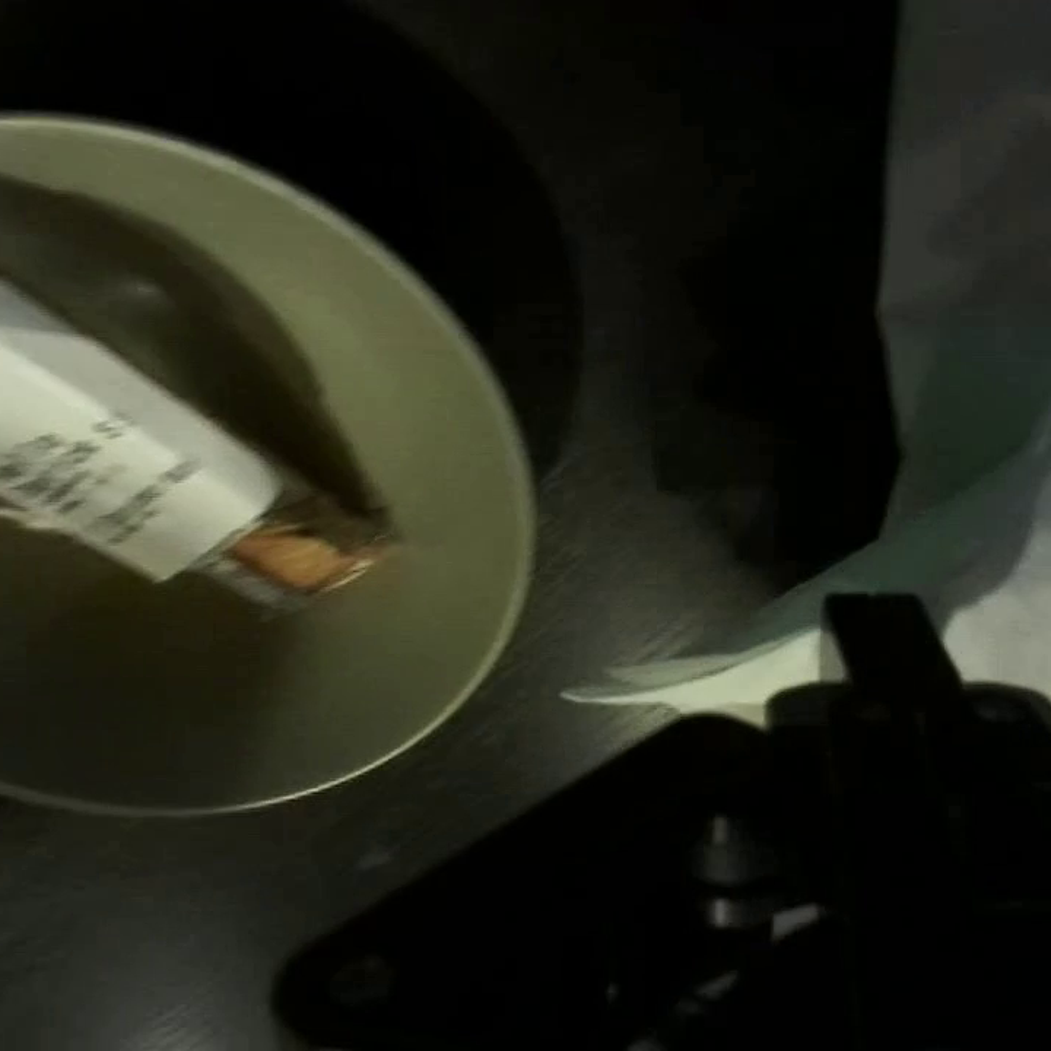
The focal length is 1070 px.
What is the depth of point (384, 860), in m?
0.369
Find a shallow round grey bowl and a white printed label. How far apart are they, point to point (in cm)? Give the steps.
Shallow round grey bowl: pixel (99, 691), depth ~ 26.5 cm
White printed label: pixel (15, 403), depth ~ 20.2 cm
Difference in the image plane ~ 6.6 cm
Depth difference = 26.5 - 20.2 = 6.3 cm
Total distance = sqrt(difference in the image plane**2 + depth difference**2) = sqrt(6.6**2 + 6.3**2) = 9.1 cm
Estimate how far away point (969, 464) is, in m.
0.295
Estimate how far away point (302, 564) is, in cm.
26.1
